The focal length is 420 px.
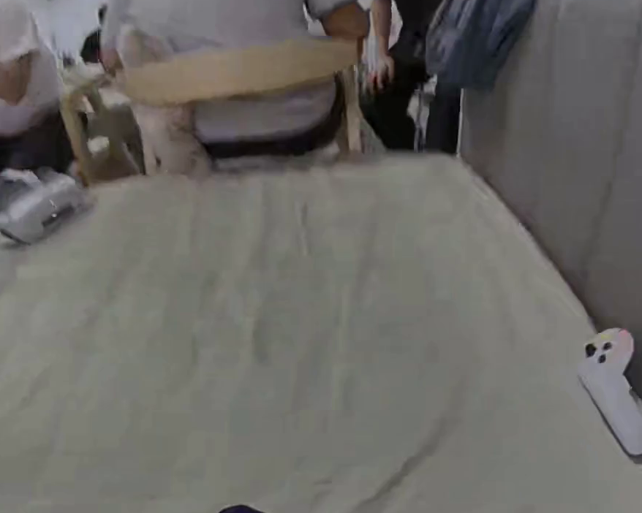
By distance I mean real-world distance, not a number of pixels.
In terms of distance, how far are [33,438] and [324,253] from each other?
421 millimetres

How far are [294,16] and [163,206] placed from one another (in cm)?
48.7

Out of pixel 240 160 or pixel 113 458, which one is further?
pixel 240 160

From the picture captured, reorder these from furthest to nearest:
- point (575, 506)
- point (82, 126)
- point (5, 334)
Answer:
point (82, 126) → point (5, 334) → point (575, 506)

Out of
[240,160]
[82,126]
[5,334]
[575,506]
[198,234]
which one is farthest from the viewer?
[82,126]

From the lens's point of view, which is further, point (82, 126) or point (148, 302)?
point (82, 126)

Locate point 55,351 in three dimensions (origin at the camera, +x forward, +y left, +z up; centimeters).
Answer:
(41.1, 31.1, -10.0)

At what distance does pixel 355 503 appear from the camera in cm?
27.2

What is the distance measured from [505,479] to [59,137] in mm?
1350

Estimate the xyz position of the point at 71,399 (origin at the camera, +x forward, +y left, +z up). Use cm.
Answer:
(35.2, 25.4, -13.7)

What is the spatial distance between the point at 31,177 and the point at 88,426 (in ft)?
2.131

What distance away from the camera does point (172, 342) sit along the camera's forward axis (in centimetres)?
42.2

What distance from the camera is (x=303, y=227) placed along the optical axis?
2.068ft

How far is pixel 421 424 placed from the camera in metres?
0.334

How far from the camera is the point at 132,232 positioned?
0.656 meters

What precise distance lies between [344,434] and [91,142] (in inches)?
51.02

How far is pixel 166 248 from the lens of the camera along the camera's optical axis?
1.975 ft

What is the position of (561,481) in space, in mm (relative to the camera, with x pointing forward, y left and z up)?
(281, -212, -169)

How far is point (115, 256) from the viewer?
0.588 m

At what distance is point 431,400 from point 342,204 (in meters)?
0.406

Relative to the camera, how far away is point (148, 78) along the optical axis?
75.2 cm

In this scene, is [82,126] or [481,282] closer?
[481,282]

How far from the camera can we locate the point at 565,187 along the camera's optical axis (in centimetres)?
46.3
